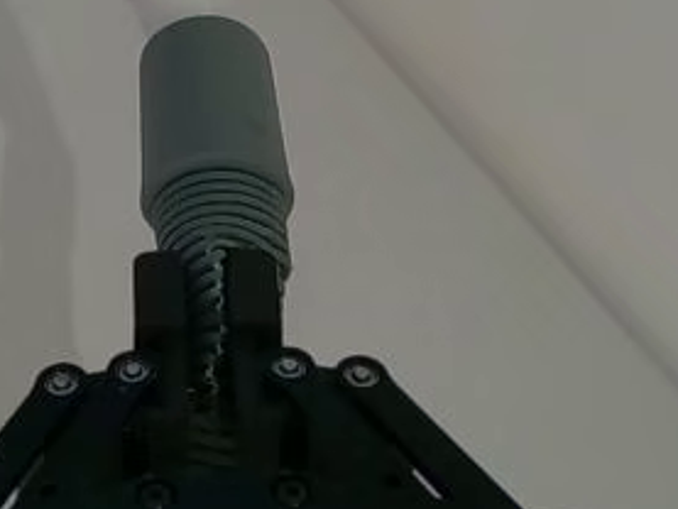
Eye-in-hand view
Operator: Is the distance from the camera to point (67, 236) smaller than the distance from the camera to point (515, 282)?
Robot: Yes
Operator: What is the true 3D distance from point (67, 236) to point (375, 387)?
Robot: 243mm
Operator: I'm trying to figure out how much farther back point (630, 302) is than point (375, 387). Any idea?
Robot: 372mm
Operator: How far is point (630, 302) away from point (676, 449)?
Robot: 75mm
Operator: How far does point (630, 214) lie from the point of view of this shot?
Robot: 516mm
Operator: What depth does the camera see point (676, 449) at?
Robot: 488mm
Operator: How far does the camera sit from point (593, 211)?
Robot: 525mm
